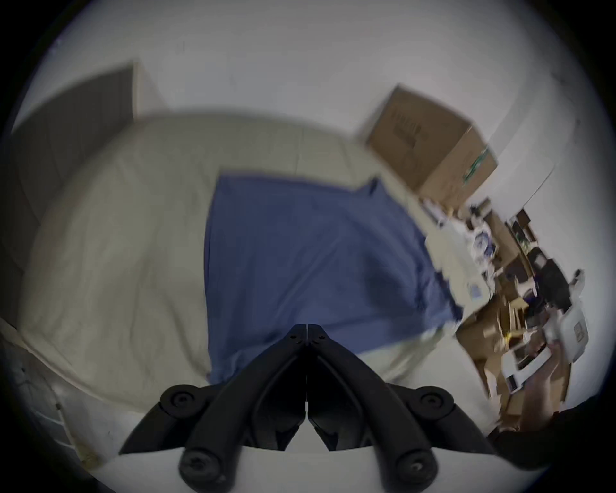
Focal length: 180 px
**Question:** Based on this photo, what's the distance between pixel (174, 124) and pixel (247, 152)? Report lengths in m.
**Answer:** 0.378

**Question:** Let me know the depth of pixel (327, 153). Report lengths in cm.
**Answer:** 64.9

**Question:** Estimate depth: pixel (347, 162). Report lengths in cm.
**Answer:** 66.7

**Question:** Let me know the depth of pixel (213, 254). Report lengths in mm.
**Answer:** 274

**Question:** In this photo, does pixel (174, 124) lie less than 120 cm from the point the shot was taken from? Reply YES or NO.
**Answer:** YES

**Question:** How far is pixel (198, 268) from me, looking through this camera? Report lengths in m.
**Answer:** 0.254

